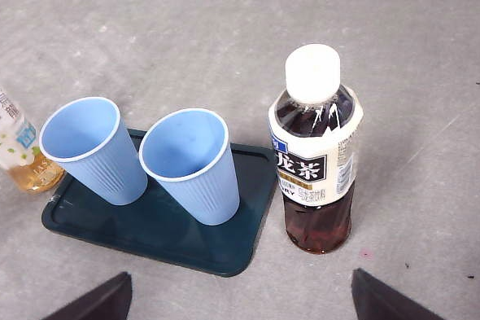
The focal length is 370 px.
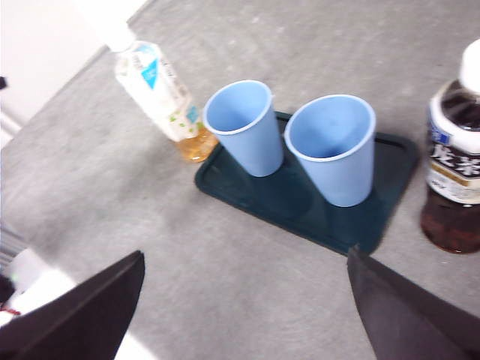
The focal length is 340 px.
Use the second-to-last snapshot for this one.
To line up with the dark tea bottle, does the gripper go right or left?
Right

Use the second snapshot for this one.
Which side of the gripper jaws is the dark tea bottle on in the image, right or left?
Right

